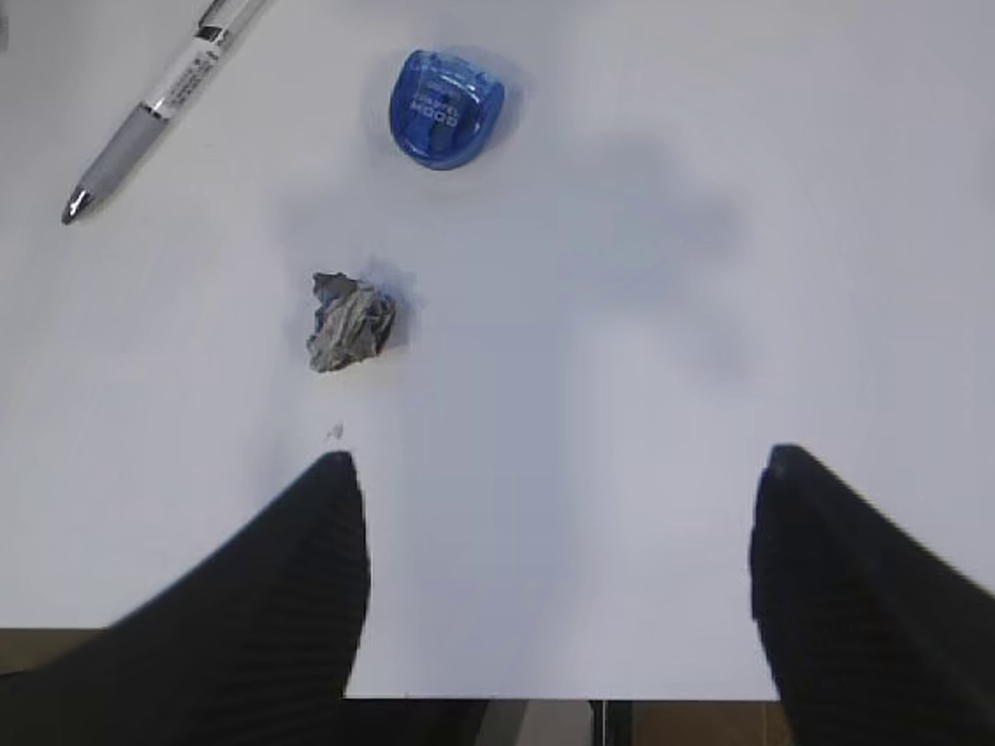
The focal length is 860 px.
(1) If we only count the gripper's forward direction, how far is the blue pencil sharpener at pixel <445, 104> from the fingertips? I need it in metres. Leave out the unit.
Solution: 0.207
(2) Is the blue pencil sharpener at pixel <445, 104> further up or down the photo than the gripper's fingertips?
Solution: up
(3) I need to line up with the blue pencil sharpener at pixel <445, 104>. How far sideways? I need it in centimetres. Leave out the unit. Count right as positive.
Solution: -3.4
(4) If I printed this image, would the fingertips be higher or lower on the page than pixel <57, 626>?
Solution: higher
